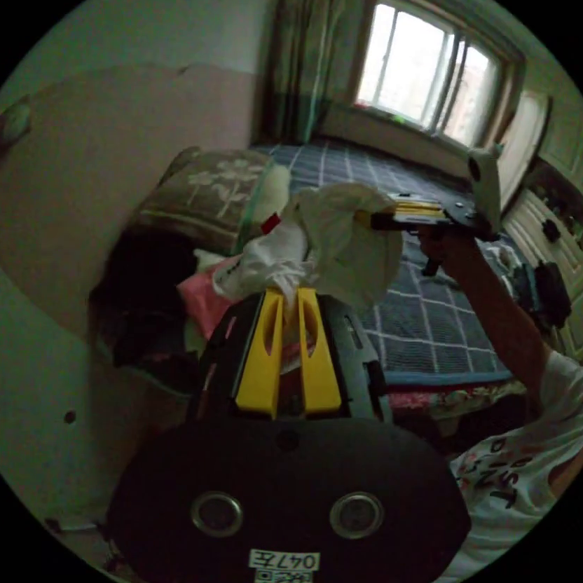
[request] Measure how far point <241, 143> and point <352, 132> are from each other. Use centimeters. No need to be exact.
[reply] 128cm.
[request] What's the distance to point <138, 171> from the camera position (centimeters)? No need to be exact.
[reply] 48cm.
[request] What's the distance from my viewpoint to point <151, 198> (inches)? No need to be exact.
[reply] 21in.
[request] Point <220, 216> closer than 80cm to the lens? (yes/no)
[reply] Yes.
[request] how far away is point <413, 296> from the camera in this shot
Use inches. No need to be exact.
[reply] 26in.
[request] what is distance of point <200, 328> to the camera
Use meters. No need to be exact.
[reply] 0.42m.
